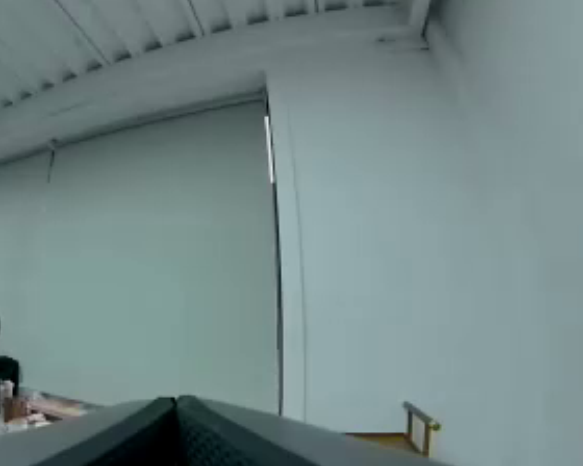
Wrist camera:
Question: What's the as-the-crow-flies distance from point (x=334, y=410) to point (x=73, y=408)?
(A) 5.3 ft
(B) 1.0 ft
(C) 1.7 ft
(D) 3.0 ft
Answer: (A)

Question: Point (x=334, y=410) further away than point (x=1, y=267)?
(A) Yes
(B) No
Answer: (B)

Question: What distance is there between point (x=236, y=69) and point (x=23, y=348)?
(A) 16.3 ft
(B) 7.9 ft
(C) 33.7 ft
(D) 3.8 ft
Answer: (B)

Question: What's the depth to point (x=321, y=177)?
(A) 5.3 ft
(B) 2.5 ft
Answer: (A)

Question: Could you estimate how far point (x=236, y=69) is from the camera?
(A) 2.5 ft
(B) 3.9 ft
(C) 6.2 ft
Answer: (C)

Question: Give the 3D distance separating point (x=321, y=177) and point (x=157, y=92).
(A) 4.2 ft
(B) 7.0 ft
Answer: (A)

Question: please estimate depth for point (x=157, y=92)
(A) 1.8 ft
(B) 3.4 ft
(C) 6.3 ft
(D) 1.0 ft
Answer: (C)

